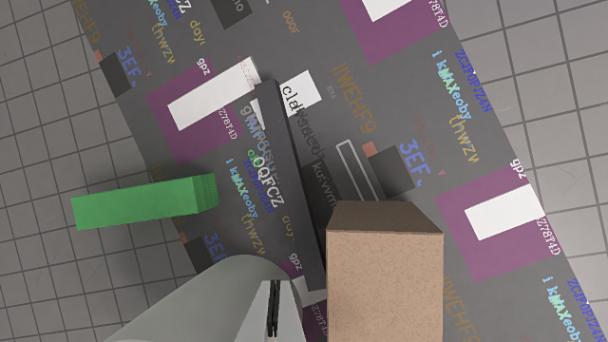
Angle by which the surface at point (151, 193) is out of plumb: 90°
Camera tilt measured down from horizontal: 79°
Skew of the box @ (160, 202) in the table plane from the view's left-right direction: 10°
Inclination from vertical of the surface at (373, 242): 90°
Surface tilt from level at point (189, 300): 89°
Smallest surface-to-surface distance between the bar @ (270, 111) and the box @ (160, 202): 5.1 cm
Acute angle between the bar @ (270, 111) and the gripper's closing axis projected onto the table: 75°
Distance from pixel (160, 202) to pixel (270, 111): 9.7 cm
